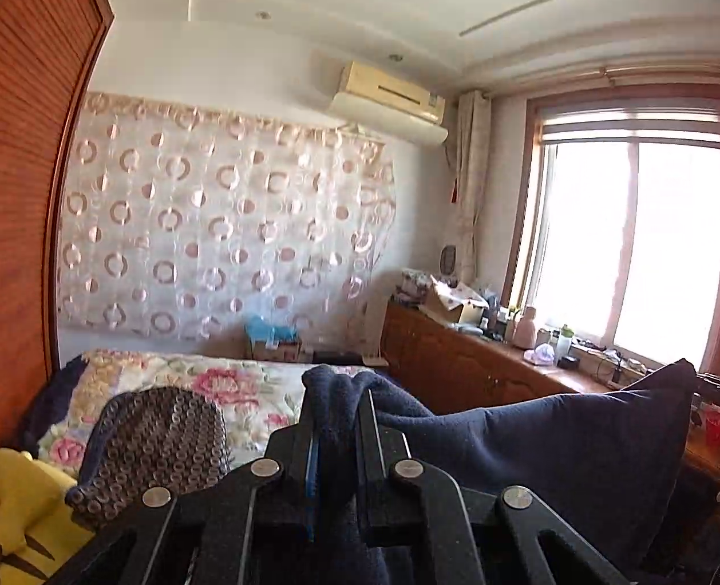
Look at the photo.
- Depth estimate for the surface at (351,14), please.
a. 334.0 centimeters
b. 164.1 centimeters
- b
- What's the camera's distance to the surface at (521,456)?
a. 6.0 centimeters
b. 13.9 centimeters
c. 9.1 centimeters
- b
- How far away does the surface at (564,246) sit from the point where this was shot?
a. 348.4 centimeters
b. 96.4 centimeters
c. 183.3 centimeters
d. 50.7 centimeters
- c
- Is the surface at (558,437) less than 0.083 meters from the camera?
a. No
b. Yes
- a
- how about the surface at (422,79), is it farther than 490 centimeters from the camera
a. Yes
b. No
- b
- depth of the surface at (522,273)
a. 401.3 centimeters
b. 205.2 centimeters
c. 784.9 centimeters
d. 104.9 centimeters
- b
